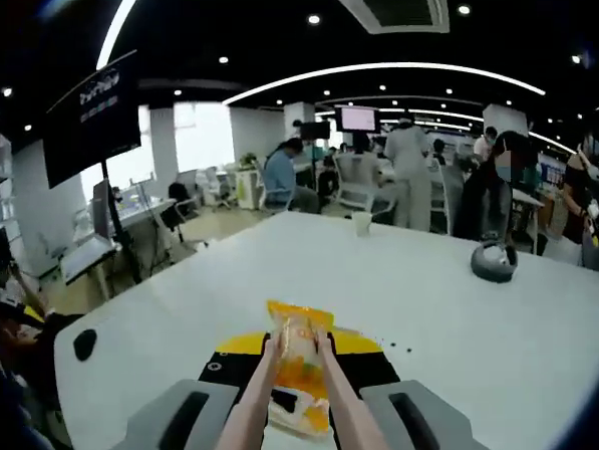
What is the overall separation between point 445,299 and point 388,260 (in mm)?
186

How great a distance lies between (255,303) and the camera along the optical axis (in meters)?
0.389

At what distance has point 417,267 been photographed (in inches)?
18.20

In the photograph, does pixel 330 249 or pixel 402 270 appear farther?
pixel 330 249

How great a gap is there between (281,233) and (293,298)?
0.315 m

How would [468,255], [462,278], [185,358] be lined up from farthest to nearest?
[468,255]
[462,278]
[185,358]

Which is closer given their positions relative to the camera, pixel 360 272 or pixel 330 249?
pixel 360 272

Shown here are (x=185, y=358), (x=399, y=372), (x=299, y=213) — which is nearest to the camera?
(x=399, y=372)

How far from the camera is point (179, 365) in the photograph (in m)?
0.243

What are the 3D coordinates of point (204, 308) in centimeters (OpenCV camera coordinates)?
(-19.2, 16.7, 37.2)

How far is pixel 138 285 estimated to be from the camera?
428 millimetres

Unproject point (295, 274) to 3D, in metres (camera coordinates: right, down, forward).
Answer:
(-0.009, 0.113, 0.475)

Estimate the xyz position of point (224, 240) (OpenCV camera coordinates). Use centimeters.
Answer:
(-24.6, 5.0, 66.1)

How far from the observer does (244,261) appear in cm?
53.9

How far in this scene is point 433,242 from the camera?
0.570 meters

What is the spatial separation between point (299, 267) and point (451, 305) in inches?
14.16

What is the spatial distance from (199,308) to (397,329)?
14.91 inches

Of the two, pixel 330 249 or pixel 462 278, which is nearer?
pixel 462 278

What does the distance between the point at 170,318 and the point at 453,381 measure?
51.2 centimetres

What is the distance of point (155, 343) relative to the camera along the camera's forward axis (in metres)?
0.275

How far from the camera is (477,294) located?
0.332 metres

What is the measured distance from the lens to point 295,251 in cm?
57.6

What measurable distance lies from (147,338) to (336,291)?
0.394 meters
